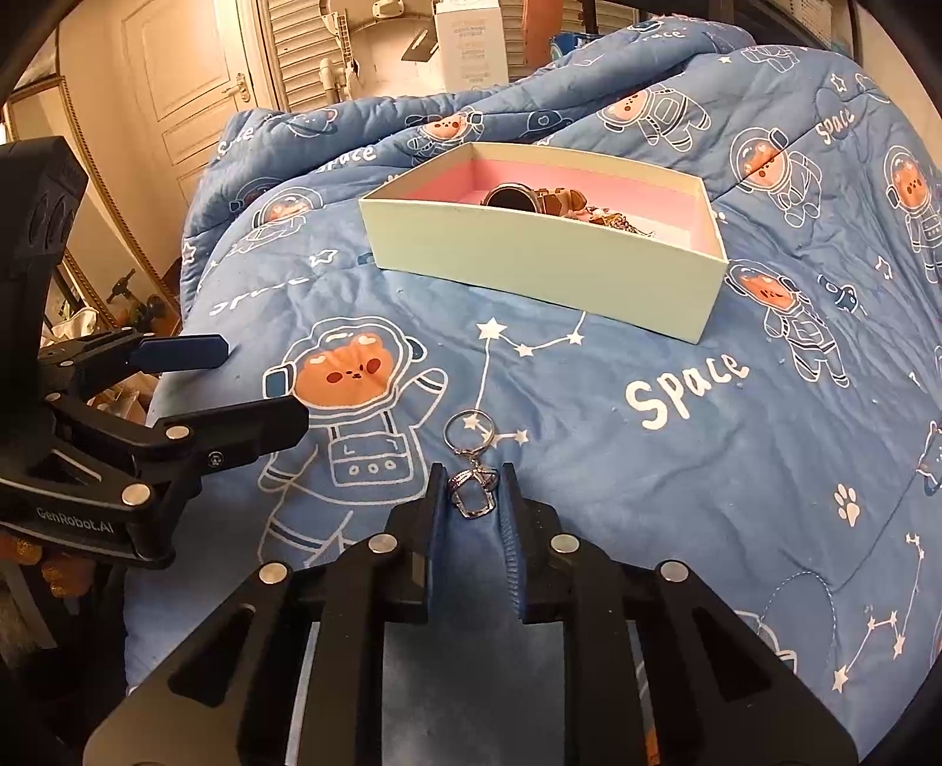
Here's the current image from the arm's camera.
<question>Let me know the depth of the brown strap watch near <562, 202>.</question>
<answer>Estimated at 21.9 cm.</answer>
